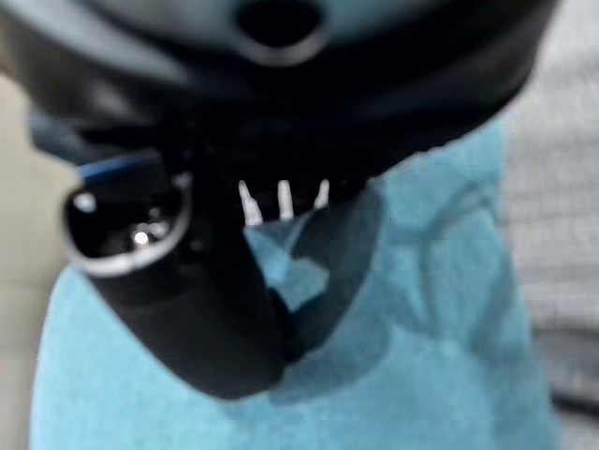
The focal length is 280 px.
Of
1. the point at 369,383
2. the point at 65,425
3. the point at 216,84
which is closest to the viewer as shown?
the point at 216,84

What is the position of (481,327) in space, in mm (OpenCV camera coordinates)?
(73, 37, 114)

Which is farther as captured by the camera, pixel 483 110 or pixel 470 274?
pixel 470 274

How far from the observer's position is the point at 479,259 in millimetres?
121

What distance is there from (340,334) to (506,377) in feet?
0.208

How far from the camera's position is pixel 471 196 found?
12.8cm

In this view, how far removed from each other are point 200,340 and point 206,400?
0.295ft

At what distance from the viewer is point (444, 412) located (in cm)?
10.5

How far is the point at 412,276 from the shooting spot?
0.409ft

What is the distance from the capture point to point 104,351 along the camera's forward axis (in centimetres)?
18.2

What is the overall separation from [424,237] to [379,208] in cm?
2.4

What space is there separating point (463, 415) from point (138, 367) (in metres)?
0.166

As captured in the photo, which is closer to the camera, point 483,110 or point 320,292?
point 483,110

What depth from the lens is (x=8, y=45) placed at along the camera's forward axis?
4.1 cm

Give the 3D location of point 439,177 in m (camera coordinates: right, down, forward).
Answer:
(0.068, -0.027, 0.136)

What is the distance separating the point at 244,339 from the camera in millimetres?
76

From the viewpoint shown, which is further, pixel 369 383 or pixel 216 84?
pixel 369 383

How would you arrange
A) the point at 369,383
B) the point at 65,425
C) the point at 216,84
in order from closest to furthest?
the point at 216,84 < the point at 369,383 < the point at 65,425

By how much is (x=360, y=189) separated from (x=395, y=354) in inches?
2.93

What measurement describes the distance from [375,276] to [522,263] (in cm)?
12.1

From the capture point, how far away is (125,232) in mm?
61

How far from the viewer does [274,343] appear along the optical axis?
0.086 metres

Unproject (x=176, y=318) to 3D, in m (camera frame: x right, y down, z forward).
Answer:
(-0.027, 0.019, 0.063)
